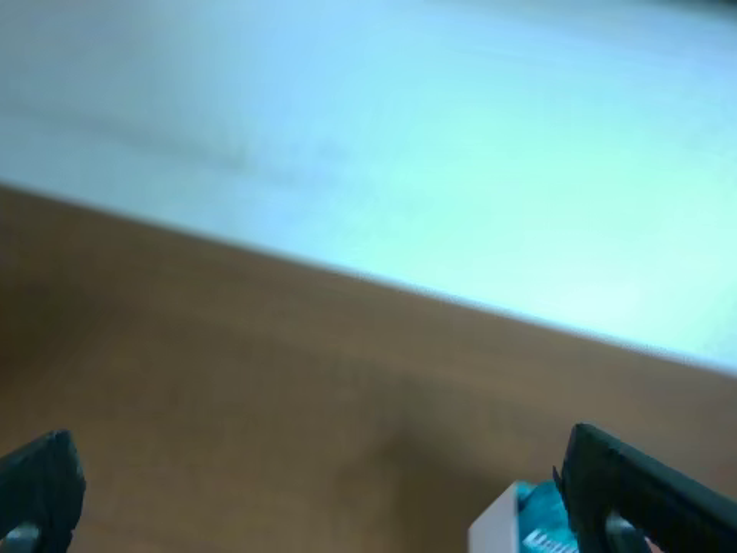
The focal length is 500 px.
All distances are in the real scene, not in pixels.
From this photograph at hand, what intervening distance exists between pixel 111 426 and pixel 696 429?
67.7 centimetres

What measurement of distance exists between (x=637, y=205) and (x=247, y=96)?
45.7 cm

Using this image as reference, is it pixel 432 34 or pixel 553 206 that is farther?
pixel 553 206

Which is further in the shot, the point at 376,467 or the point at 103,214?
the point at 103,214

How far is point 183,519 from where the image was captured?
1.344ft

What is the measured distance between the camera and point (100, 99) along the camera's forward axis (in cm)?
57.3

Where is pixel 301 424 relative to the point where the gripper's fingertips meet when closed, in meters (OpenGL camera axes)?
(-0.060, -0.118, -0.414)

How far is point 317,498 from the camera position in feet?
1.494

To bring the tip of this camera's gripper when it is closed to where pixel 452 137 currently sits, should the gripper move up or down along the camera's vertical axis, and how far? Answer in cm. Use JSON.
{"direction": "up", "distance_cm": 18.7}

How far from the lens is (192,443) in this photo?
1.517 ft

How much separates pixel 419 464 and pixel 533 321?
0.996 ft

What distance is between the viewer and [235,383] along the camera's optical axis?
52.4 centimetres

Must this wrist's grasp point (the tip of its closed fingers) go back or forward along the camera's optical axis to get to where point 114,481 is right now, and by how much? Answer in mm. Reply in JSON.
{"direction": "forward", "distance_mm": 322}

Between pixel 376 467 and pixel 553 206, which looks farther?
pixel 553 206

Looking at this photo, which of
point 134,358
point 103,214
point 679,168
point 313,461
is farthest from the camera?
point 103,214

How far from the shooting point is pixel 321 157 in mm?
591

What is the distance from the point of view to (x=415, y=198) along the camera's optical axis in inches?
24.15

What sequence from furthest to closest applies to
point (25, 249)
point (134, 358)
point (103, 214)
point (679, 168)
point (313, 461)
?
point (103, 214)
point (25, 249)
point (679, 168)
point (134, 358)
point (313, 461)

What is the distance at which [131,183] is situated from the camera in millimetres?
646

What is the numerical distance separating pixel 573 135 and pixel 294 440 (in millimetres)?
429

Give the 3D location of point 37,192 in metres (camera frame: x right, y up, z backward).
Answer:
(-0.475, 0.120, -0.674)

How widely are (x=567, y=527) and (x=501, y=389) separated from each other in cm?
25.5

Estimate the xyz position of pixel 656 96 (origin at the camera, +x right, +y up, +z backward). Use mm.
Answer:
(281, 177, -510)

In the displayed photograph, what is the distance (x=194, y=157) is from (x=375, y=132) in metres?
0.230

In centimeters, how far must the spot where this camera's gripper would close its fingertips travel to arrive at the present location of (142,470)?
41.2

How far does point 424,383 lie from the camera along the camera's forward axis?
591 mm

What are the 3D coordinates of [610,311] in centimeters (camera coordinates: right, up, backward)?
(32.0, -4.6, -68.9)
